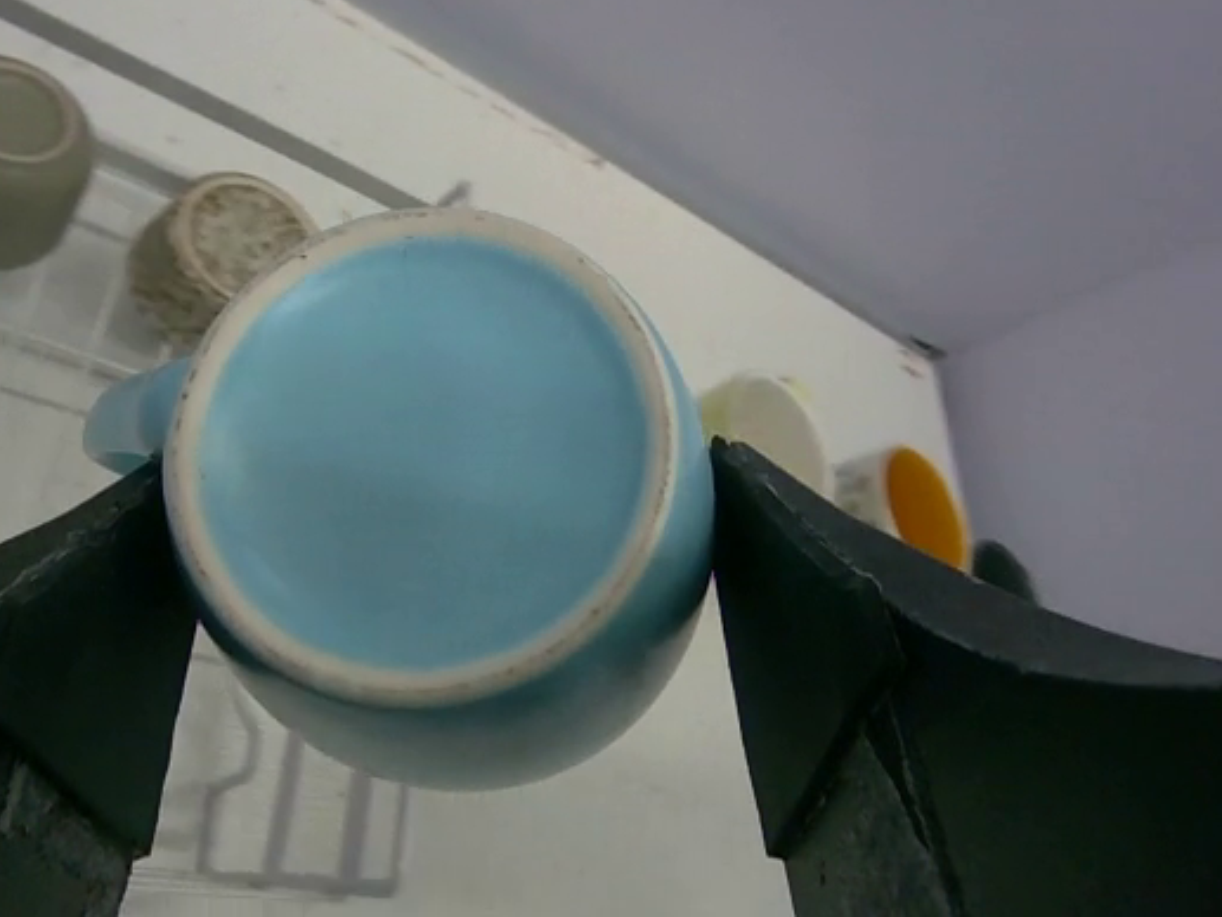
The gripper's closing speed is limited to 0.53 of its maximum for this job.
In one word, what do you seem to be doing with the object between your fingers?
Holding
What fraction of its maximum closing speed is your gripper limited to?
0.53 of maximum
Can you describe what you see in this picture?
A light blue mug is held upside down between two dark gripper fingers, with a white surface, a wire rack and several other cups behind it.
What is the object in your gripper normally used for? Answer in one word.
Drinking
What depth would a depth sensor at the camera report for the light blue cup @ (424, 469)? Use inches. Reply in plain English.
Roughly 4 inches.
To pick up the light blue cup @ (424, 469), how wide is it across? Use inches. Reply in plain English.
2 inches, roughly.
